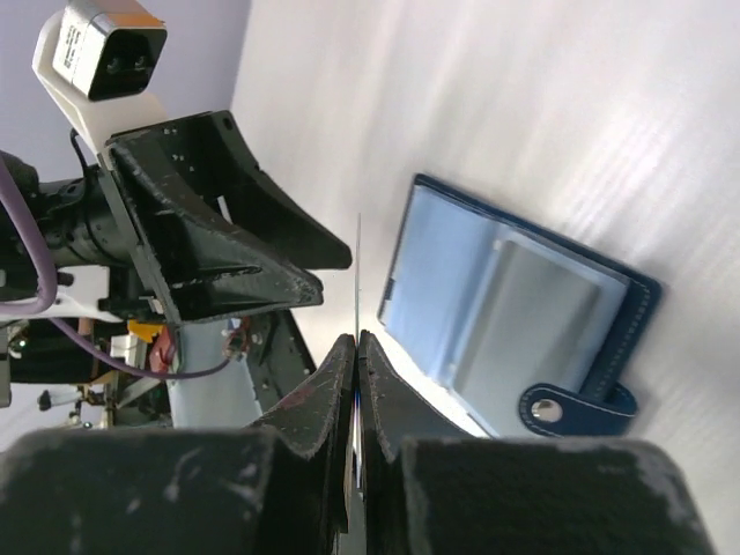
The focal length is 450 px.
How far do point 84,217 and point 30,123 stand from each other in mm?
512

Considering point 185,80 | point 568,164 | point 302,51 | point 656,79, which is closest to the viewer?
point 656,79

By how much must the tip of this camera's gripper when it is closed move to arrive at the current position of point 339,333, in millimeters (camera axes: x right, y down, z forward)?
(-21, 22, 222)

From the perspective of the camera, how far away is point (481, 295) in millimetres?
227

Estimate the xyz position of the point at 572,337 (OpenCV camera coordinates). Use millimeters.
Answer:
(83, 23, 185)

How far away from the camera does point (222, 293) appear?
241mm

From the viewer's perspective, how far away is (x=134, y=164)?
0.21 m

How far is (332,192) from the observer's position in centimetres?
38.4

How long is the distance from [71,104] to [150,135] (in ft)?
0.13

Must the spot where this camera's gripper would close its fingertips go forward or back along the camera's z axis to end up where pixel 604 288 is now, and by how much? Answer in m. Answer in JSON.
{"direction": "forward", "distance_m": 0.025}

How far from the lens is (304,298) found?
0.23 meters

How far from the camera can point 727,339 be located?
0.477 ft

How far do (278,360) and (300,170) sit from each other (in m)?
0.20

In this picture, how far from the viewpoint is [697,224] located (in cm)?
15.3

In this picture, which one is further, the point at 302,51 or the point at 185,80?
the point at 185,80

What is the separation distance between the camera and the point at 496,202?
0.23 meters

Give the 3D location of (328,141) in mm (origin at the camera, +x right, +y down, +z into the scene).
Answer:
(-35, -121, 392)

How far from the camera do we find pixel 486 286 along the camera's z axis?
0.736ft

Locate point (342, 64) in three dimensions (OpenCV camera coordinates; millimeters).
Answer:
(-22, -180, 374)

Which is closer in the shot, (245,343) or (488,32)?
(488,32)

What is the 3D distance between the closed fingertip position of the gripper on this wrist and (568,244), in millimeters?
104

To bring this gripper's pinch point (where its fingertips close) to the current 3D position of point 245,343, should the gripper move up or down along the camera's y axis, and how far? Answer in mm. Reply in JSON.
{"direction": "down", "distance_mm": 55}

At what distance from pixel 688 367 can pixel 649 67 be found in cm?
11.1

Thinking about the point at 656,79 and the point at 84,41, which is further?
the point at 84,41

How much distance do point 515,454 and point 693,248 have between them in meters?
0.16

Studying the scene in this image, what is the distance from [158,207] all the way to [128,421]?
3.29 meters

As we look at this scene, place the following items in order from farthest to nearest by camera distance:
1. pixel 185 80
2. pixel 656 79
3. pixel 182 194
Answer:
pixel 185 80 → pixel 182 194 → pixel 656 79
